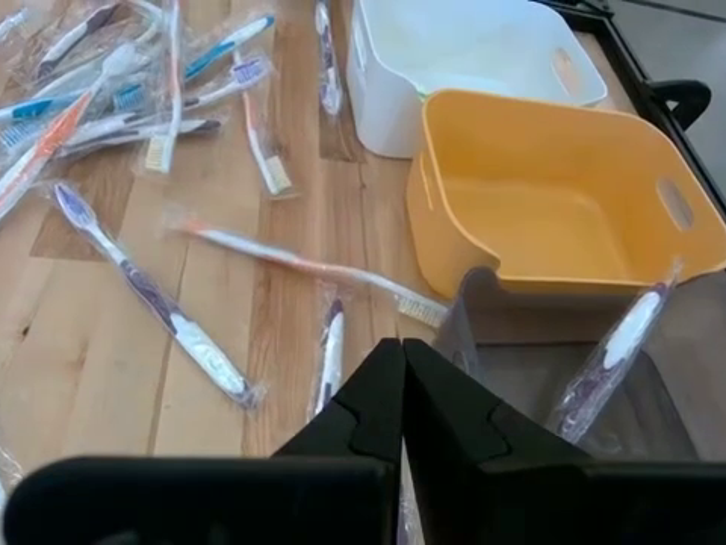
- What's the depth of the translucent grey bin at pixel [719, 395] in this frame?
- approx. 31.1 cm
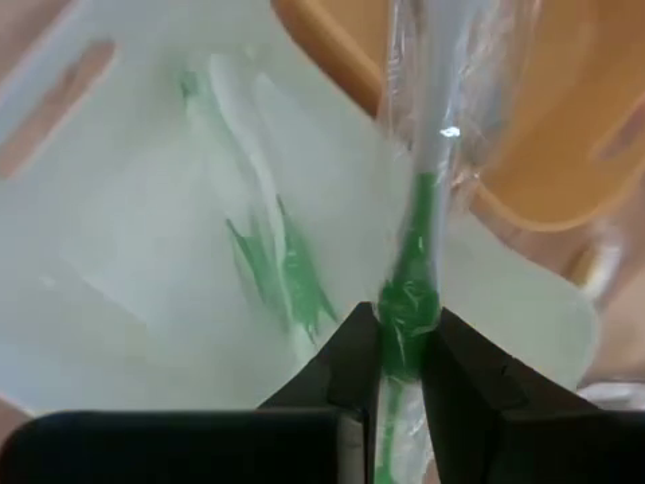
- What's the depth of pixel [528, 38] in this frame?
- approx. 20.7 cm
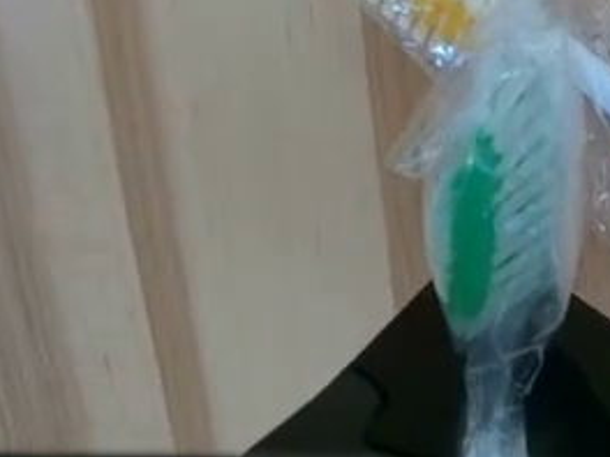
- What's the depth of the wooden table at pixel [144, 105] in this frame?
- approx. 12.5 cm
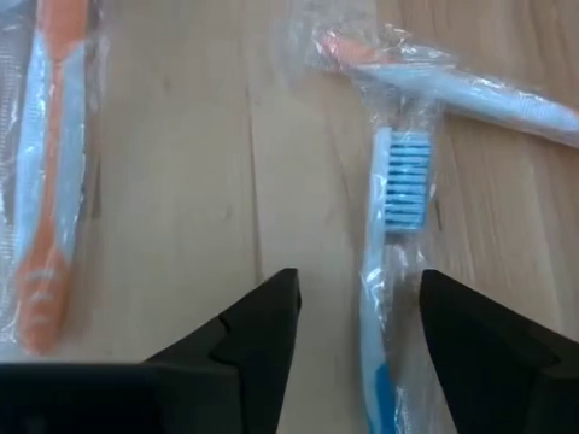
- What's the depth of the wrapped orange-and-white toothbrush at pixel [46, 181] in this frame?
- approx. 8.9 cm
